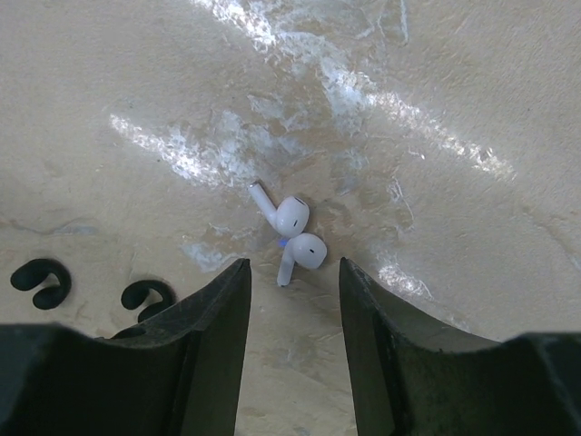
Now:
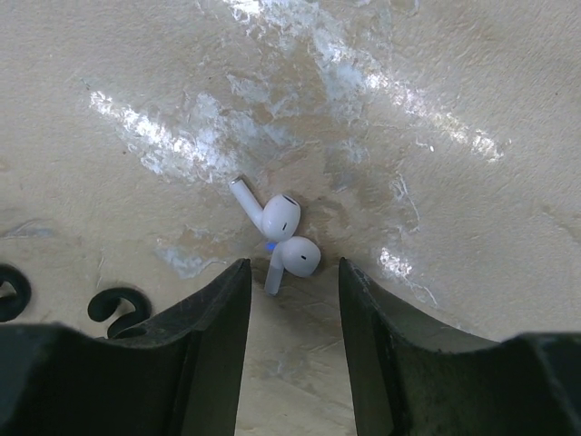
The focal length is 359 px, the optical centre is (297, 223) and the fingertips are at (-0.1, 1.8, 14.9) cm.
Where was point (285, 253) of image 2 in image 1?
[296, 247]
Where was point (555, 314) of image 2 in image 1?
[539, 306]
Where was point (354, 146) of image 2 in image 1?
[355, 155]
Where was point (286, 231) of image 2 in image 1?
[296, 227]
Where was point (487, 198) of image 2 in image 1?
[472, 200]
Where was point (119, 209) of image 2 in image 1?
[151, 209]
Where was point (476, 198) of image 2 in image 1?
[463, 200]
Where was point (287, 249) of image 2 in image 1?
[297, 244]
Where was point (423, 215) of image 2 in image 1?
[417, 215]
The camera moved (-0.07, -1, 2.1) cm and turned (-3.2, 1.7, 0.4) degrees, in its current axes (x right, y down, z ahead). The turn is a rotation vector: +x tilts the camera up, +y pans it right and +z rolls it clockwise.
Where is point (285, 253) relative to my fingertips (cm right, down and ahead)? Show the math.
Same point in image 1: (296, 247)
Lens distortion: small
Without the rotation = (296, 247) rotated by (3.2, -1.7, -0.4) degrees = (285, 227)
Disparity in y = 227 - 253 = -26 px
Pixels from centre = 227 - 223 = 4 px
Depth = (focal length * move down - pixels from centre * move ahead) / disparity = (359 * (-1) - 4 * 2.1) / (-26) = (-359 - 8.4) / (-26) = -367.4 / (-26) = 14.1 cm
Right of the camera = (x - centre x) * depth / focal length = (285 - 297) * 14.1 / 359 = -0.5 cm
Down from the camera = (y - centre y) * depth / focal length = (253 - 223) * 14.1 / 359 = 1.2 cm
Offset = (right, down, depth) - fingertips = (-0.5, 1.2, 14.1) - (-0.1, 1.8, 14.9) = (-0.4, -0.6, -0.8) cm
Would the fingertips close on that exact spot? maybe
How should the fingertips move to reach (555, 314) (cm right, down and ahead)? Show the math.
Same point in image 1: (539, 306)
Lens distortion: small
Without the rotation = (539, 306) rotated by (3.2, -1.7, -0.4) degrees = (522, 282)
Disparity in x = 522 - 555 = -33 px
Pixels from centre = 522 - 297 = 225 px
Depth = (focal length * move right - pixels from centre * move ahead) / disparity = (359 * (-0.07) - 225 * 2.1) / (-33) = (-25.13 - 472.5) / (-33) = -497.63 / (-33) = 15.1 cm
Right of the camera ~ 11.0 cm
Down from the camera ~ 3.9 cm
Offset = (right, down, depth) - fingertips = (11.0, 3.9, 15.1) - (-0.1, 1.8, 14.9) = (11.1, 2.1, 0.2) cm
Would the fingertips close on that exact spot? no
